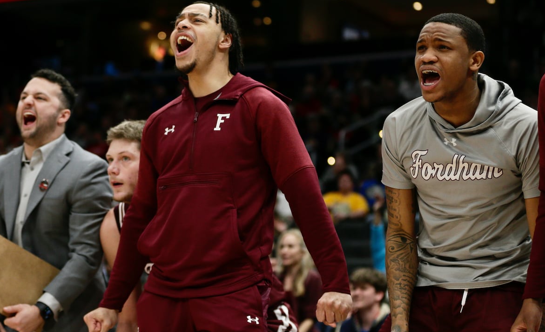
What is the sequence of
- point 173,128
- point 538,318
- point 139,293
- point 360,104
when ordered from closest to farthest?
point 538,318
point 173,128
point 139,293
point 360,104

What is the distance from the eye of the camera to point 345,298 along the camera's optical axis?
296 cm

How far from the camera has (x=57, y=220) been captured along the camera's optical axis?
419cm

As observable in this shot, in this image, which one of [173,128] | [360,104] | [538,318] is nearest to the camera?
[538,318]

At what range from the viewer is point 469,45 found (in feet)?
10.5

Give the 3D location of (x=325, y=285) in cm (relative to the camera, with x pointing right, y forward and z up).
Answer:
(19, 304, -44)

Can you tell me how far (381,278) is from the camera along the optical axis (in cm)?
636

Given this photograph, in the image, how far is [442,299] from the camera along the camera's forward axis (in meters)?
3.11

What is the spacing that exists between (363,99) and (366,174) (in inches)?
77.1

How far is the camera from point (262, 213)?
3.22 meters

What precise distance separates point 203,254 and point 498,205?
1.13 m

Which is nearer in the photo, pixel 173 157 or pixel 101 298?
pixel 173 157

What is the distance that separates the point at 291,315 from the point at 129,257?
0.88 m

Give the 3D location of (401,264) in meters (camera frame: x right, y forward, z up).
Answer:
(0.51, 3.25, -0.39)

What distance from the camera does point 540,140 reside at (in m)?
2.88

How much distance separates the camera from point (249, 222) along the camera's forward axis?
3.13 m

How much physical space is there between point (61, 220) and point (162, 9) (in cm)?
1735

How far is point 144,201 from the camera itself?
344 cm

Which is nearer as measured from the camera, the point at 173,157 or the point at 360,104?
the point at 173,157

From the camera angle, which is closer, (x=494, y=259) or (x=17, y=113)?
(x=494, y=259)

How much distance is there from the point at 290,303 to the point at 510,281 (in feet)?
12.7

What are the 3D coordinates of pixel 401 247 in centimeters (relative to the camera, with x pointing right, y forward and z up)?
(52, 329, -33)

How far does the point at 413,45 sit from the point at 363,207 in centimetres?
686
